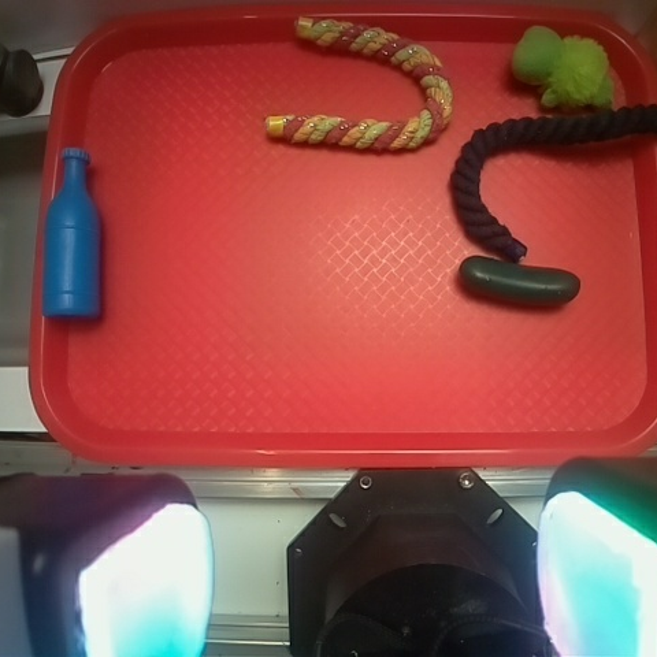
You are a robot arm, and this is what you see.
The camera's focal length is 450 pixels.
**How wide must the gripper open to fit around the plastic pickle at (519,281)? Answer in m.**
~0.023 m

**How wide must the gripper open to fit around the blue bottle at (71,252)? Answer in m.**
~0.033 m

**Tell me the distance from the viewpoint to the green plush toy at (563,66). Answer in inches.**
~10.7 in

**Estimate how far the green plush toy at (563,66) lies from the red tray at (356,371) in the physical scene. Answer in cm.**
~23.3 cm

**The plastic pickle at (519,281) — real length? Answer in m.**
~0.074 m

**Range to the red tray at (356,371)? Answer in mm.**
~289 mm

